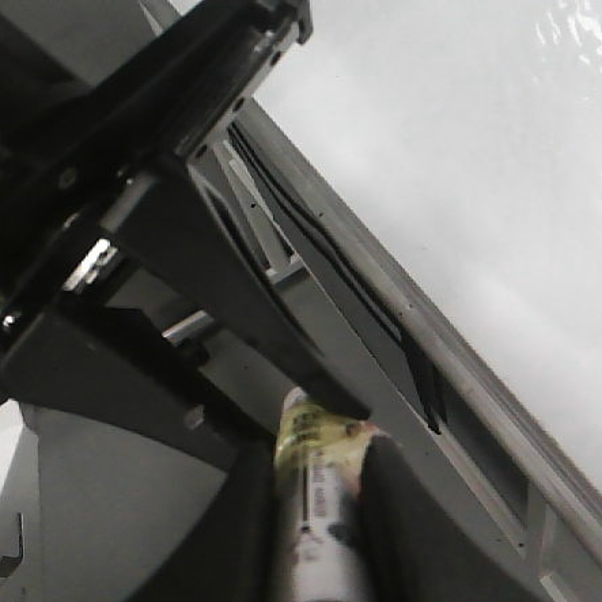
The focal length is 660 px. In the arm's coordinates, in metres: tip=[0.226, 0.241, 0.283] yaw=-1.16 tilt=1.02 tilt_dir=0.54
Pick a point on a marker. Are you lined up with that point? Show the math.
Marker: pixel (321, 517)
Where the gripper would land if lowered straight down: (323, 492)
Gap right in the image ≈ 0.004 m
Gap up in the image ≈ -0.013 m
Image right, in the arm's axes = (cos(yaw), sin(yaw)) = (cos(-1.16), sin(-1.16)) = (0.399, -0.917)
Image up, in the arm's axes = (-sin(yaw), cos(yaw)) = (0.917, 0.399)
Move = gap right * image right + gap up * image up = 0.004 * (0.399, -0.917) + (-0.013) * (0.917, 0.399) = (-0.010, -0.009) m
Target = tip + move = (0.226, 0.241) + (-0.010, -0.009) = (0.216, 0.232) m
Length of the move = sqrt((-0.010)^2 + (-0.009)^2) = 0.013 m
Lined up (within 0.02 m)? 0.013 < 0.02, so yes
